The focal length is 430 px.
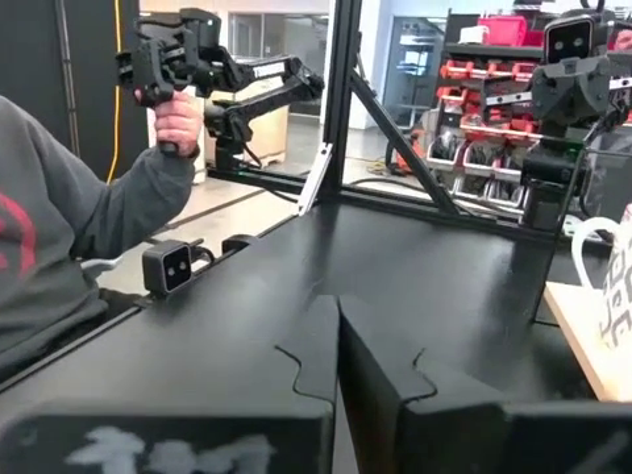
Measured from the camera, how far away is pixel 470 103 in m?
2.275

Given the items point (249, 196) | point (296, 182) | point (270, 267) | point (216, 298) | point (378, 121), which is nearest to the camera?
point (216, 298)

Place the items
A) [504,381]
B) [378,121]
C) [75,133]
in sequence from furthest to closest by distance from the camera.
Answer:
[75,133] > [378,121] > [504,381]

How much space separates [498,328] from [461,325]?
0.124 feet

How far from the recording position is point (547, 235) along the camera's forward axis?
68.2 cm

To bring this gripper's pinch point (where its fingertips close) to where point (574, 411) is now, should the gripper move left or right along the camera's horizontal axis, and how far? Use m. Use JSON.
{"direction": "right", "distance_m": 0.017}

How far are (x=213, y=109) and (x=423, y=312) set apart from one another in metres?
0.613

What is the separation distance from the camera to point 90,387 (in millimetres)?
307

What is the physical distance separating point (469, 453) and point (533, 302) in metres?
0.516

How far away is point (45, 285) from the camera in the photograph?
1.673ft

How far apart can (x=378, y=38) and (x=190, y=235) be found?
2988 mm

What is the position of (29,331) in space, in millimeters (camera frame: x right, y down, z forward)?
(-336, 111, 478)

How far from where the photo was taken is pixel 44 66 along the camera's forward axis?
195.0cm

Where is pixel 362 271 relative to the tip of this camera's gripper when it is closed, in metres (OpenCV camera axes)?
(0.052, 0.024, 0.422)

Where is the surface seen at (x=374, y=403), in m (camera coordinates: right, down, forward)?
(0.010, 0.028, 0.073)

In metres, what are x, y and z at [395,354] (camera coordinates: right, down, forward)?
(0.013, 0.020, 0.073)

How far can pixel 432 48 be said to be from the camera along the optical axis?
4.150 m

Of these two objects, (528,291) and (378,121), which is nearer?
(528,291)

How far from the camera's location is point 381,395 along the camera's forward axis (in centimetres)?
6.9

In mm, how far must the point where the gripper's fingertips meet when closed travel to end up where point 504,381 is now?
317

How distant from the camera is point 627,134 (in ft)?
3.741

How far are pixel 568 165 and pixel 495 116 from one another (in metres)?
0.163

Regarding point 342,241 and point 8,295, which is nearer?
point 8,295

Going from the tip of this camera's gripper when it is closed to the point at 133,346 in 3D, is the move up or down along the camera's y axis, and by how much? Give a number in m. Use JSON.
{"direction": "down", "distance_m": 0.076}

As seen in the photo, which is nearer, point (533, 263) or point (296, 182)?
point (533, 263)

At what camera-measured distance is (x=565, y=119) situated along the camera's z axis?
1.595 feet

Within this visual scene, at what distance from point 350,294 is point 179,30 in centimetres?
42.1
